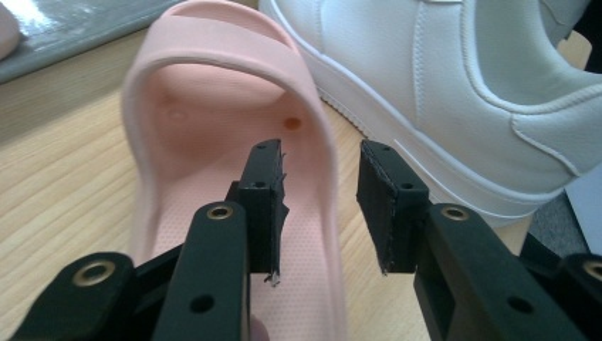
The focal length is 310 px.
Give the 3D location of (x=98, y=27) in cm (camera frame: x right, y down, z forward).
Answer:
(-14.6, -10.3, 22.1)

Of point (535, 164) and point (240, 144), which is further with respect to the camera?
point (240, 144)

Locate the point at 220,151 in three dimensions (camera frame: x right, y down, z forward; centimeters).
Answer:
(-4.6, -1.1, 17.8)

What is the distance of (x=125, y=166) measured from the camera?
0.555 feet

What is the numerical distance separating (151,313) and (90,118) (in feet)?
0.535

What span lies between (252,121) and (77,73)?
0.404 feet

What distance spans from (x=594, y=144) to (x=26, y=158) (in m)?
0.274

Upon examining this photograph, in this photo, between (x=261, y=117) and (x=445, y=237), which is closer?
(x=445, y=237)

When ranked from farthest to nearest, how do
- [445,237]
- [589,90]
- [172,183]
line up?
1. [172,183]
2. [589,90]
3. [445,237]

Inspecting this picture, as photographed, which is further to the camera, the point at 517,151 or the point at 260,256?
the point at 517,151

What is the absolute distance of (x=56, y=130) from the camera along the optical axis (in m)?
0.174

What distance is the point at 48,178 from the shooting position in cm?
15.8

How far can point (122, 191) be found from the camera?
161 mm

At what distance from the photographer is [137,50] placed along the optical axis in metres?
0.220

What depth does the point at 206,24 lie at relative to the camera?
0.124 meters

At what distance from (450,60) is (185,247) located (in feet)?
0.477

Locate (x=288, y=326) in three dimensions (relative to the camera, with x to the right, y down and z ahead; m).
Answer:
(-0.005, 0.071, 0.140)

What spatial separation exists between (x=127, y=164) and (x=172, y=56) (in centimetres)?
9.5

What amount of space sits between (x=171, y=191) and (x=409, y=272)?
128 millimetres

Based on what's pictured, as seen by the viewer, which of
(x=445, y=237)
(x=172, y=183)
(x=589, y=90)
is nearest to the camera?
(x=445, y=237)

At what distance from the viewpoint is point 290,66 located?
0.393 ft

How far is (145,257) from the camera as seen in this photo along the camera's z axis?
0.469 feet

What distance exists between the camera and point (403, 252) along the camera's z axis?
8.4cm
